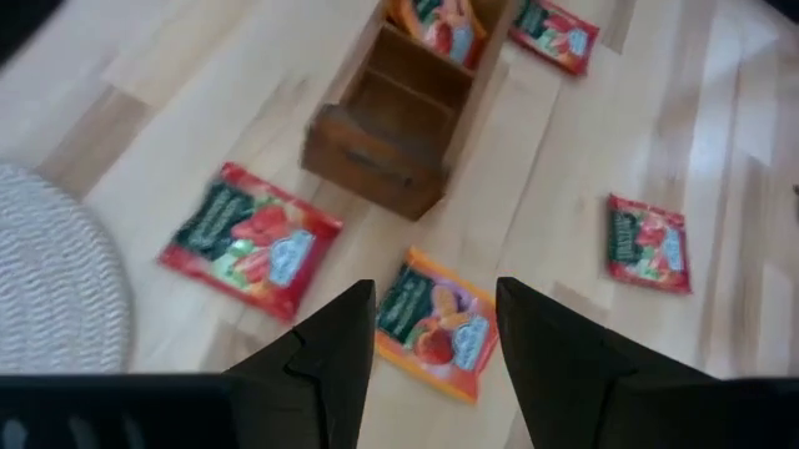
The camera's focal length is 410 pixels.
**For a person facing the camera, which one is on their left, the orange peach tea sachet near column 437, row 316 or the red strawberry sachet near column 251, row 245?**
The orange peach tea sachet

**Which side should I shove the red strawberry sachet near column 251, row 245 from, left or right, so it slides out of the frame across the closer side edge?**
Right

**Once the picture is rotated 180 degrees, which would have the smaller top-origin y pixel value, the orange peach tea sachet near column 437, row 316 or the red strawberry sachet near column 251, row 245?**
The orange peach tea sachet

